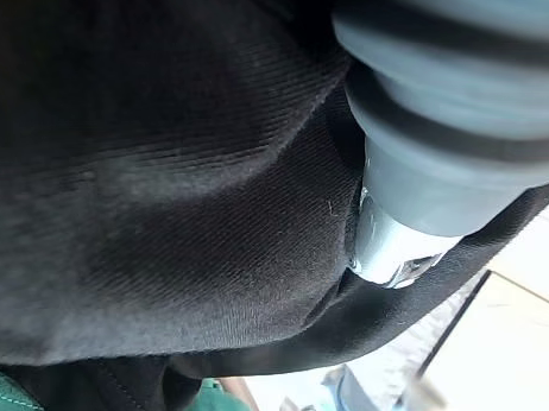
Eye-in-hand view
Question: Looking at this photo, what's the depth of the black cloth at column 146, row 151? Don't guess: give "can't see it" if it isn't shown.
Answer: 2.4 inches

